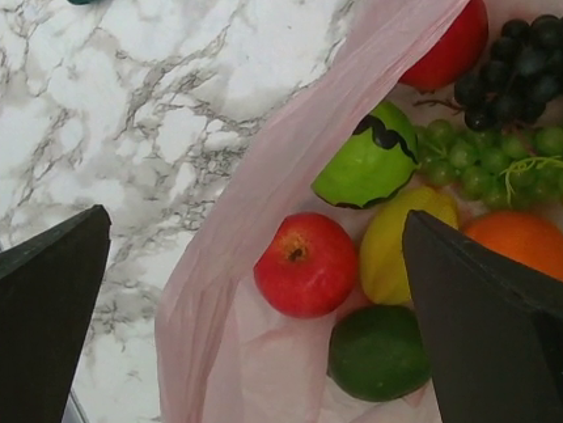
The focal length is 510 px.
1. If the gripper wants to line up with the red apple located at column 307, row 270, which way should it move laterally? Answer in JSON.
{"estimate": "right"}
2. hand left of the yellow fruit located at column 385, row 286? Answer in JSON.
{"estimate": true}
